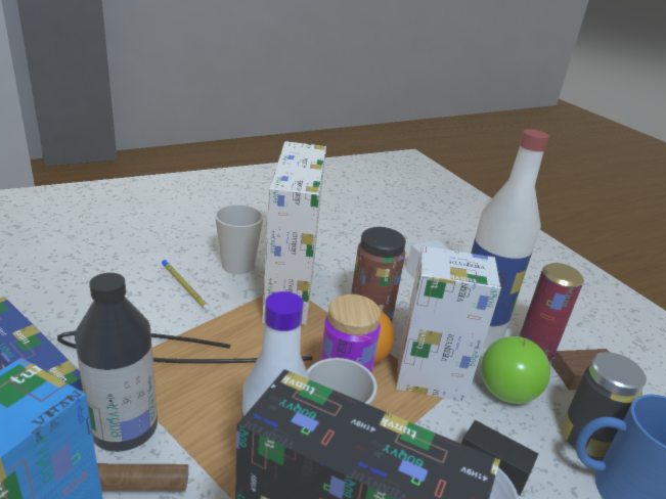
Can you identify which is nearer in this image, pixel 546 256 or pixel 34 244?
pixel 34 244

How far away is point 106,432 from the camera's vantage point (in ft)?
1.887

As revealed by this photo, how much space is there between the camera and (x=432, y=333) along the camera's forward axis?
65.3cm

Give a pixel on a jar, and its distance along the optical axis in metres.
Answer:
(603,399), 0.599 metres

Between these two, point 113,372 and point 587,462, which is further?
point 587,462

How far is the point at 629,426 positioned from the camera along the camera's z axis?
1.827ft

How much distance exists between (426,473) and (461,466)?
0.025 metres

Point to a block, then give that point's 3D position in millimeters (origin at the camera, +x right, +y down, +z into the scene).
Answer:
[503, 450], at (179, 211, 592)

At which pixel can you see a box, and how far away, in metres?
[294, 222], 0.706 metres

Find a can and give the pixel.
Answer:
(551, 306)

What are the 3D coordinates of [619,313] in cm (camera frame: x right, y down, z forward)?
(46.0, 10.3, 90.0)

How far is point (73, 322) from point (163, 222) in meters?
0.287

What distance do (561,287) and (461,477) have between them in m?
0.427

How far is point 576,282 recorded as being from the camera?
0.711m

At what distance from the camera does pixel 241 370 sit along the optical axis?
707mm

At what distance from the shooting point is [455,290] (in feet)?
2.034

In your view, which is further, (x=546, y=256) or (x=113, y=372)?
(x=546, y=256)

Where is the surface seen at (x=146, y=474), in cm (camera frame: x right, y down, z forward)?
(-17.5, 21.2, 54.3)

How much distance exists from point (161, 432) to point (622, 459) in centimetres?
47.8

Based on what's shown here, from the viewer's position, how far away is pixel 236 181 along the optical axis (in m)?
1.172

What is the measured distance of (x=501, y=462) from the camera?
1.919 feet
